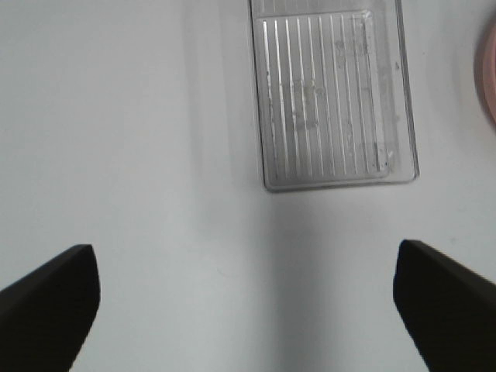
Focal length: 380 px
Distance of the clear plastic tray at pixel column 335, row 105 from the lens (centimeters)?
38.2
